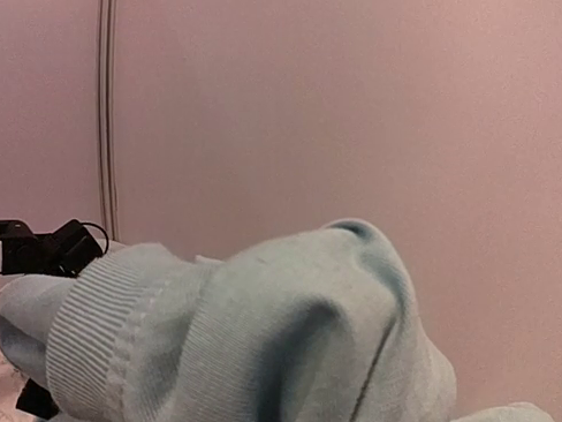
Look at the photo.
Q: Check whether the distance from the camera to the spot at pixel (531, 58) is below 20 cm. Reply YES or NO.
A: NO
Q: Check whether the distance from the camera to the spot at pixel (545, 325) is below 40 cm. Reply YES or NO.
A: NO
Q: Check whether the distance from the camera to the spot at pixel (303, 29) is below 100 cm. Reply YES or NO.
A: YES
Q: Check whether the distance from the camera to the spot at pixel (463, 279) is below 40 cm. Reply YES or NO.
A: NO
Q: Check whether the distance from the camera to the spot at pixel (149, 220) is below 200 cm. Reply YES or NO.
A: YES
